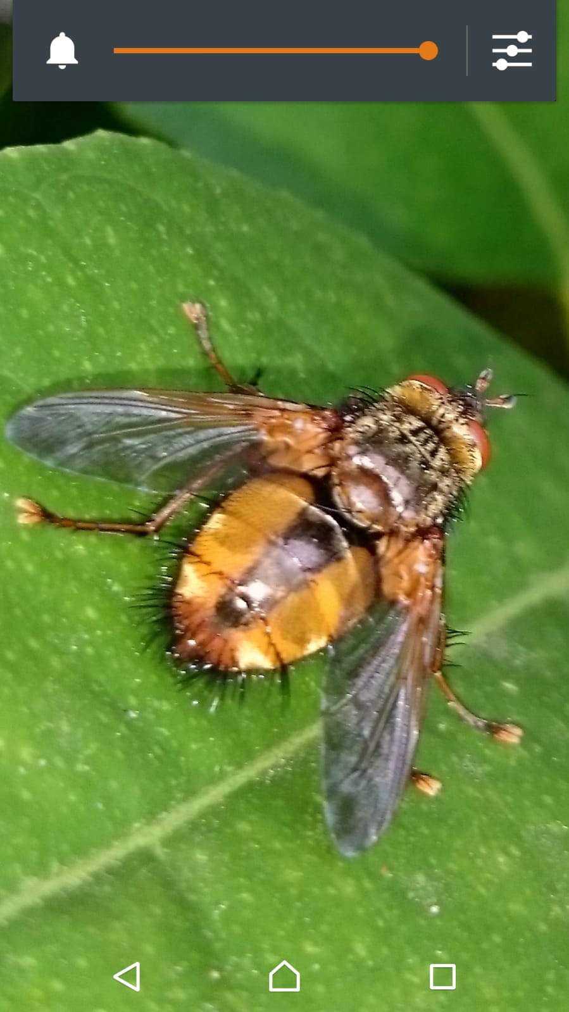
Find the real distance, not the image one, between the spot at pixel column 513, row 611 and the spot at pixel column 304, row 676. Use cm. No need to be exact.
1 cm.
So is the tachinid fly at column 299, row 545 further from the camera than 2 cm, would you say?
Yes.
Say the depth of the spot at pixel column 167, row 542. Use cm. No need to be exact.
5 cm.
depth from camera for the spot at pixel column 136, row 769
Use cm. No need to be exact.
5 cm.
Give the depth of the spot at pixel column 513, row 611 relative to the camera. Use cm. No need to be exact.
6 cm.
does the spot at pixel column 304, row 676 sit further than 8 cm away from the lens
No.
